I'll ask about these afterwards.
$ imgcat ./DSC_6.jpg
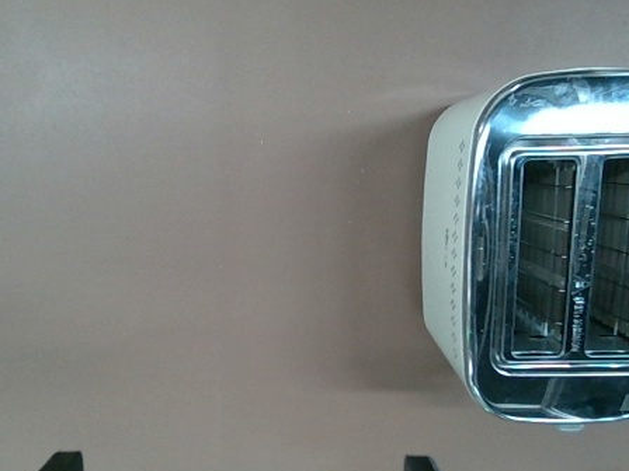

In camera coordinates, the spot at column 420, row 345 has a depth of fifty-eight centimetres.
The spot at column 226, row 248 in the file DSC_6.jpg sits fifty-seven centimetres from the camera.
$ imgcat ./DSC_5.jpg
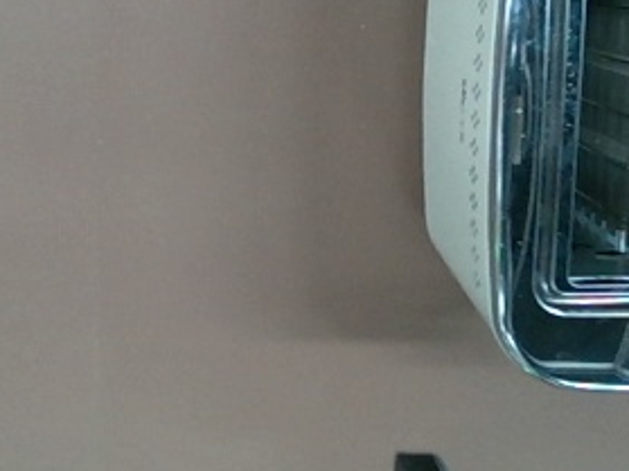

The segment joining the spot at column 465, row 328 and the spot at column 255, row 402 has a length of fifteen centimetres.
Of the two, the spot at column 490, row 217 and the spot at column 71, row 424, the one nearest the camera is the spot at column 490, row 217.
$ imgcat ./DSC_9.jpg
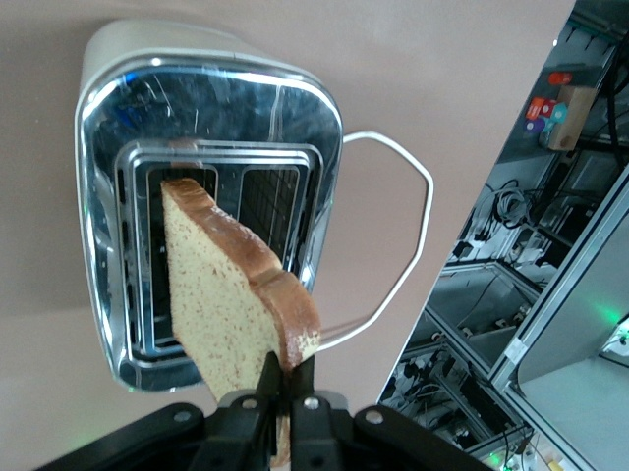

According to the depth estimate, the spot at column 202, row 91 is twenty centimetres from the camera.
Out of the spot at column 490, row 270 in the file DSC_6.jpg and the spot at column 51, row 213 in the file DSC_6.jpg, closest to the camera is the spot at column 490, row 270 in the file DSC_6.jpg.
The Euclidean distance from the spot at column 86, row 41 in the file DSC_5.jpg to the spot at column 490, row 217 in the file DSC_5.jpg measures twenty-eight centimetres.
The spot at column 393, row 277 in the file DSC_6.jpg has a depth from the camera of fifty-seven centimetres.
